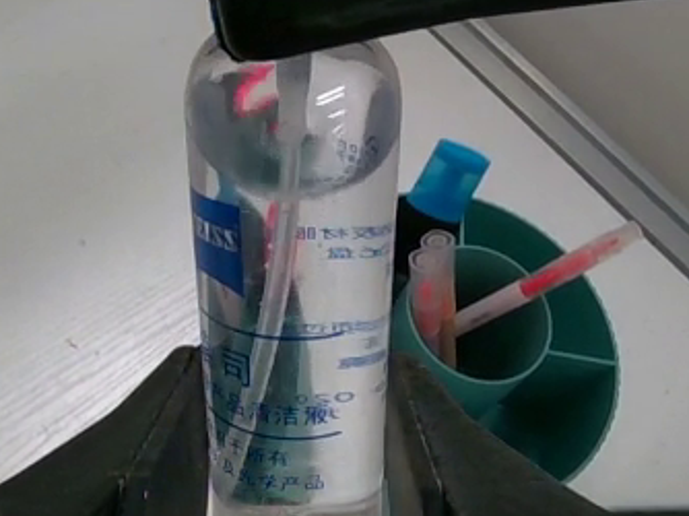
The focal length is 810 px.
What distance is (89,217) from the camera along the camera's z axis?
44.2 centimetres

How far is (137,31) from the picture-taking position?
0.51 metres

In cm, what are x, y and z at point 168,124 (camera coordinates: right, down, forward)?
(-10.5, -7.9, 48.3)

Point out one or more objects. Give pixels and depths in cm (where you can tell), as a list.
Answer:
- metal rail (663, 213): 55.9 cm
- clear blue-capped bottle (293, 308)
- organiser (591, 413): 36.1 cm
- blue-capped highlighter (450, 176): 36.0 cm

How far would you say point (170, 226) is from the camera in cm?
45.0

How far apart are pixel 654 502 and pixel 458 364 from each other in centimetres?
15.2

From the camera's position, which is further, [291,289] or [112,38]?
[112,38]

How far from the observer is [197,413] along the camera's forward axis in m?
0.12

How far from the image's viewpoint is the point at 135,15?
51.9 cm

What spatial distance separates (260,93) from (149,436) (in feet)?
0.16

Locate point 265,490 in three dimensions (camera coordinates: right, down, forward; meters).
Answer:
(-0.013, 0.039, 0.135)

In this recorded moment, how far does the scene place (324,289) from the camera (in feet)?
0.39

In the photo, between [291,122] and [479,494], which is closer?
[479,494]

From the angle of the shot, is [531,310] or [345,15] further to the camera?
[531,310]

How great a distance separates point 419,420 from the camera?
10.6 centimetres

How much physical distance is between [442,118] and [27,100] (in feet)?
0.84

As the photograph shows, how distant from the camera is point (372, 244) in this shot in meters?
0.12

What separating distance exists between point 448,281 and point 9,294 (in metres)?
0.23
